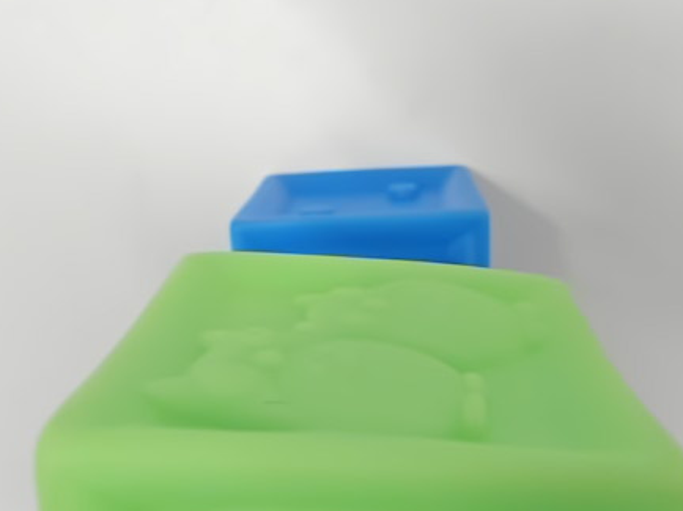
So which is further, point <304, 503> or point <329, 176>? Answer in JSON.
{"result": "point <329, 176>"}
